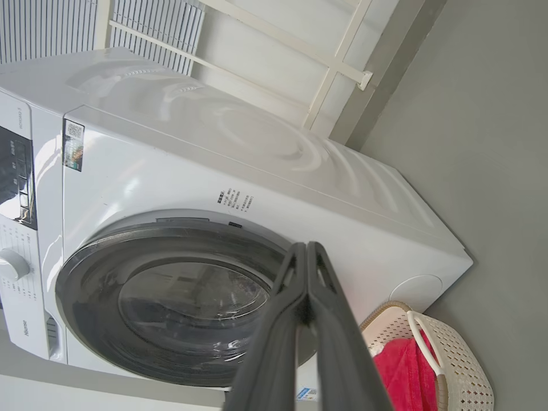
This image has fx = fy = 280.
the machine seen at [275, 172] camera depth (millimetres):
475
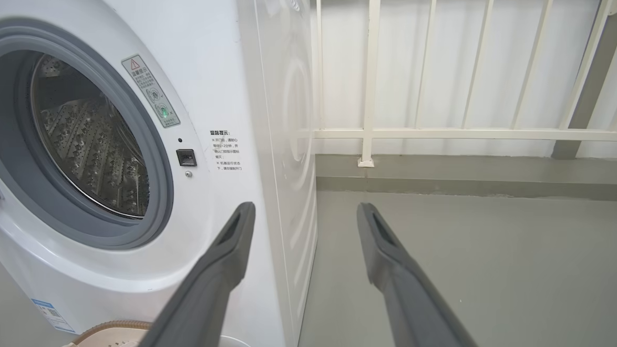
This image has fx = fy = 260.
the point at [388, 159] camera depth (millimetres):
1313
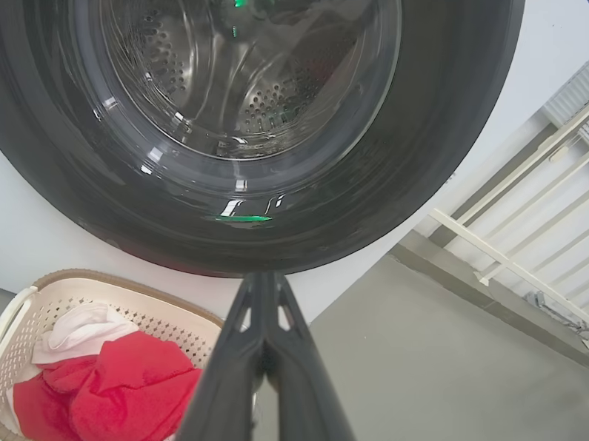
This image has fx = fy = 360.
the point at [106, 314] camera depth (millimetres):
479
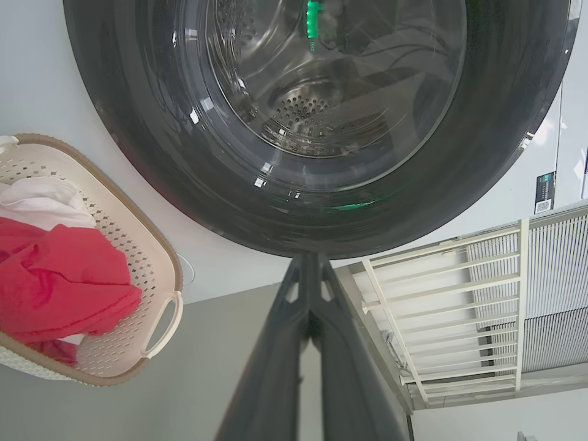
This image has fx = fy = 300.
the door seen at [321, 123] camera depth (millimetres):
403
